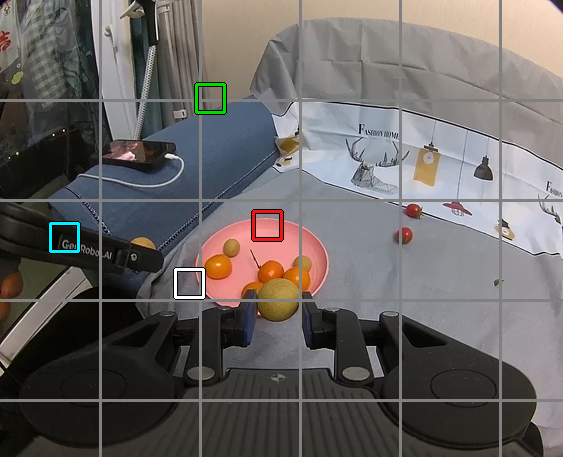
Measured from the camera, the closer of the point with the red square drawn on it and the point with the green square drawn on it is the point with the red square drawn on it.
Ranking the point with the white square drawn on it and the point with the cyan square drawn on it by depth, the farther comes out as the point with the white square drawn on it.
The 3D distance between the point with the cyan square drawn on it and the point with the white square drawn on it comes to 288 mm.
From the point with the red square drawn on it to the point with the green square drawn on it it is 894 mm.
